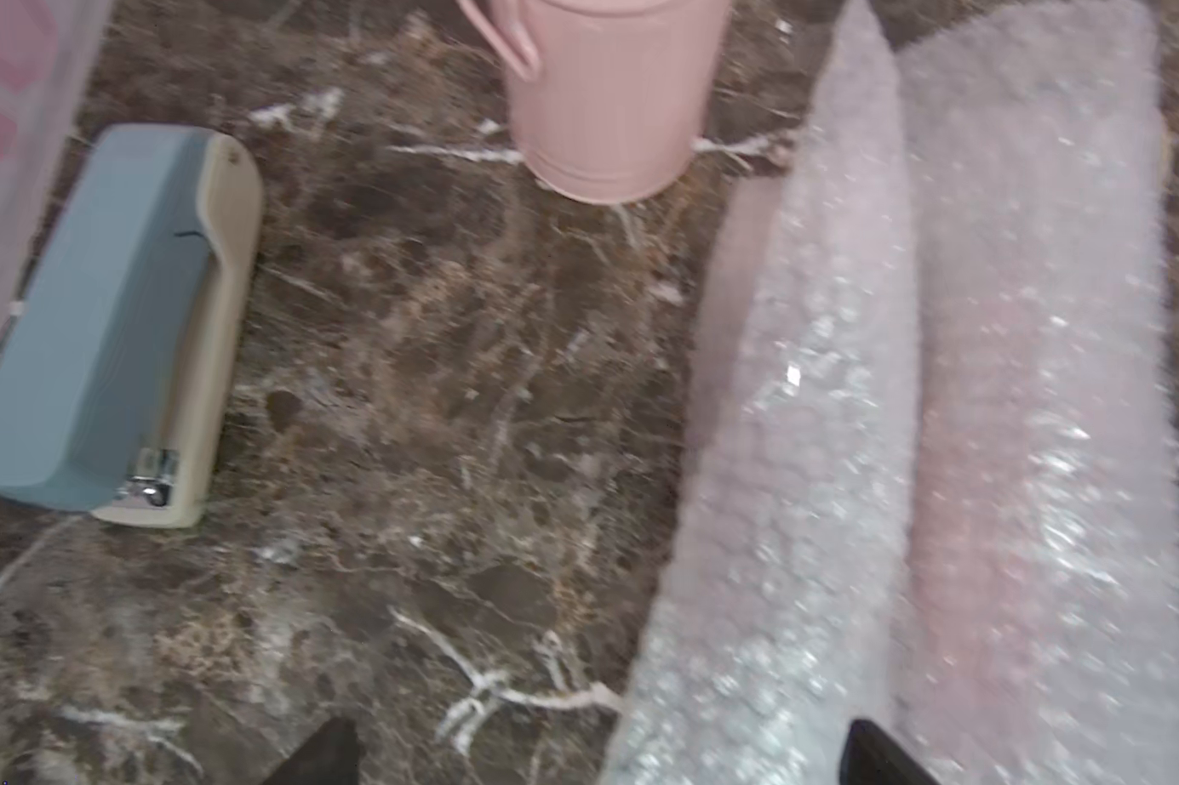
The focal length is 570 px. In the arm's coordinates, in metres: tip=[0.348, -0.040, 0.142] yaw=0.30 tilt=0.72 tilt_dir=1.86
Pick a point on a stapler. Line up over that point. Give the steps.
Stapler: pixel (102, 406)
Where the gripper would land: (594, 651)
Offset right in the picture ≈ -0.162 m
Offset up in the picture ≈ 0.078 m
Picture right, in the arm's axes = (cos(yaw), sin(yaw)) = (cos(0.30), sin(0.30)) = (0.955, 0.296)
Picture up, in the arm's axes = (-sin(yaw), cos(yaw)) = (-0.296, 0.955)
Move = offset right * picture right + offset up * picture up = -0.162 * (0.955, 0.296) + 0.078 * (-0.296, 0.955) = (-0.178, 0.027) m
New position = tip + move = (0.348, -0.040) + (-0.178, 0.027) = (0.170, -0.013) m
Length of the move = sqrt((-0.178)^2 + 0.027^2) = 0.180 m
Lined up before moving (within 0.02 m)? 0.180 >= 0.02, so no
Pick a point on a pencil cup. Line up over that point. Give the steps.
Pencil cup: pixel (602, 24)
Where the gripper would land: (594, 651)
Offset right in the picture ≈ 0.002 m
Offset up in the picture ≈ 0.180 m
Picture right, in the arm's axes = (cos(yaw), sin(yaw)) = (cos(0.30), sin(0.30)) = (0.955, 0.296)
Picture up, in the arm's axes = (-sin(yaw), cos(yaw)) = (-0.296, 0.955)
Move = offset right * picture right + offset up * picture up = 0.002 * (0.955, 0.296) + 0.180 * (-0.296, 0.955) = (-0.051, 0.172) m
New position = tip + move = (0.348, -0.040) + (-0.051, 0.172) = (0.297, 0.132) m
Length of the move = sqrt((-0.051)^2 + 0.172^2) = 0.179 m
Lined up before moving (within 0.02 m)? 0.179 >= 0.02, so no
